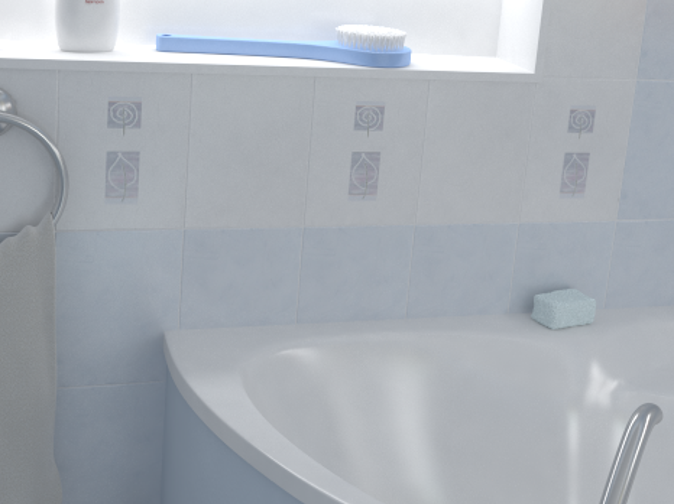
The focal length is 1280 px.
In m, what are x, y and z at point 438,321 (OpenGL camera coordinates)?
(0.23, -0.15, -2.85)

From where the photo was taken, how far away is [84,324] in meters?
2.62

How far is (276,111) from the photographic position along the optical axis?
261 centimetres

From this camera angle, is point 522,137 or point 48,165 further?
point 522,137

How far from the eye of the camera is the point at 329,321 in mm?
2795

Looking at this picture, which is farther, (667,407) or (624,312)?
(624,312)

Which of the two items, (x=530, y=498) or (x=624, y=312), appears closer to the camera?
(x=530, y=498)

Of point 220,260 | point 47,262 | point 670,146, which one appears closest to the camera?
point 47,262

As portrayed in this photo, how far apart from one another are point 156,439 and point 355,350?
1.50 ft

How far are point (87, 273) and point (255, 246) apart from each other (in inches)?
13.5

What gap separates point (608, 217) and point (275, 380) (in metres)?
0.88

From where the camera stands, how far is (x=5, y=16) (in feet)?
8.44

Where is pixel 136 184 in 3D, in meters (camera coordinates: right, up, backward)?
(-0.40, 0.14, -2.56)

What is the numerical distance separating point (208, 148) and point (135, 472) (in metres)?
0.72

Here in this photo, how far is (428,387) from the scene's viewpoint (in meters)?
2.77

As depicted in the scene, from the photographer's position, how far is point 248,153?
8.58 feet

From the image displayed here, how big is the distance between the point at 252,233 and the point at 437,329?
0.47 metres

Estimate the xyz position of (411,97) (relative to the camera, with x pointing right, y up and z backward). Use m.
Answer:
(0.16, 0.33, -2.69)

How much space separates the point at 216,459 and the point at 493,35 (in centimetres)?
118

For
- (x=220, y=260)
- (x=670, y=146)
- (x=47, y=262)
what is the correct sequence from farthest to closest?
(x=670, y=146) → (x=220, y=260) → (x=47, y=262)

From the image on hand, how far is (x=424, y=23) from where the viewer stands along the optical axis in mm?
2850

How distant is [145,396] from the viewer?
8.91 ft

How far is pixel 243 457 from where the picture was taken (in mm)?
2250
